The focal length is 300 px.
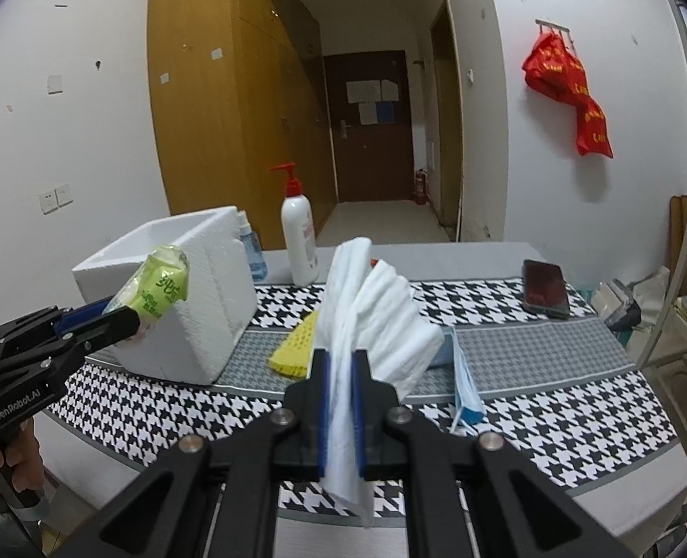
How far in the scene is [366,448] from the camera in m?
0.070

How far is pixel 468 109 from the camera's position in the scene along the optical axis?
5.174ft

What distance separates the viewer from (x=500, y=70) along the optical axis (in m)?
0.975

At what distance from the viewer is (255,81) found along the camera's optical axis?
138.9cm

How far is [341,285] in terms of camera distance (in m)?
0.147

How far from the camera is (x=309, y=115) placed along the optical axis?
8.428 ft

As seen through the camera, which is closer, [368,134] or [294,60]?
[294,60]

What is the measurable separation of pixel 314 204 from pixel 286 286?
2.428 metres

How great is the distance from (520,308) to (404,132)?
365.4cm

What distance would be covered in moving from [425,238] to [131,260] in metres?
2.602

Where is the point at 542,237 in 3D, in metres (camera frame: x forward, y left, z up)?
(1.257, -1.004, 0.207)

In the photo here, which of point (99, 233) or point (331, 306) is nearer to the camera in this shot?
point (331, 306)

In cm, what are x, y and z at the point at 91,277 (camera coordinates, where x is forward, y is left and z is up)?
(24.7, 28.2, 0.2)

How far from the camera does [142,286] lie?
0.521ft

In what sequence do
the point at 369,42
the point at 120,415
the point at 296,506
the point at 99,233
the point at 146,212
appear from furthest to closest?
the point at 369,42 → the point at 146,212 → the point at 99,233 → the point at 120,415 → the point at 296,506

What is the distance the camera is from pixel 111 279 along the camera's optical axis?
244 mm

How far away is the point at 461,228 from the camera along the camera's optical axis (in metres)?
2.120

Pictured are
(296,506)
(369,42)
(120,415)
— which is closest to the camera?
(296,506)

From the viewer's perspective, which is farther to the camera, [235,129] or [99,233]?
[235,129]

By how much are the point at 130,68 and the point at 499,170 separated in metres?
2.039

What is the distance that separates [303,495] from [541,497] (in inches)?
8.17

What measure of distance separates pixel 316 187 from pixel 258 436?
2973 millimetres

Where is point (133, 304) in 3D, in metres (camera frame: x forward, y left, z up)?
(0.152, 0.130, -0.016)
